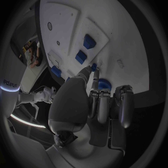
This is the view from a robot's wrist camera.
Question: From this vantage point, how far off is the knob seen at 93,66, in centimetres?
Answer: The range from the camera to the knob seen at 93,66 is 11.6 cm.

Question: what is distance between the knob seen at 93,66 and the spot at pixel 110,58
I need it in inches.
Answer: The distance of the knob seen at 93,66 from the spot at pixel 110,58 is about 1.7 in.

